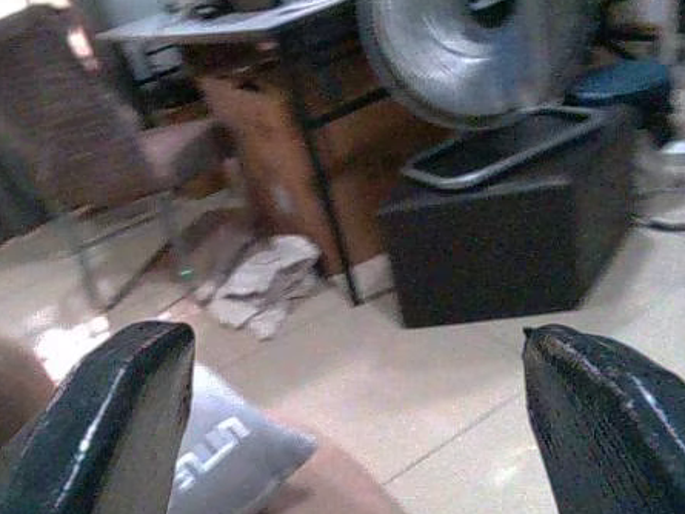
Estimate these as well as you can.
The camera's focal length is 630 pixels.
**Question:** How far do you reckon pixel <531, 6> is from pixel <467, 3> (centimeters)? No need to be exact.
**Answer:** About 13 cm, straight-line.

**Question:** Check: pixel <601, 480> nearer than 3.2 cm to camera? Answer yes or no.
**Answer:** No.

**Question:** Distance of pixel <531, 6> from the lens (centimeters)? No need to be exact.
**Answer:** Maybe 120 cm.

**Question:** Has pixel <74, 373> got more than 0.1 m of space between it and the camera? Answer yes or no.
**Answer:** No.

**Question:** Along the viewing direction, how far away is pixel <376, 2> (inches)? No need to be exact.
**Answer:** It's 46 in away.

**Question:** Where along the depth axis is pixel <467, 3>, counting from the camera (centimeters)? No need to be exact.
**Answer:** 116 cm.

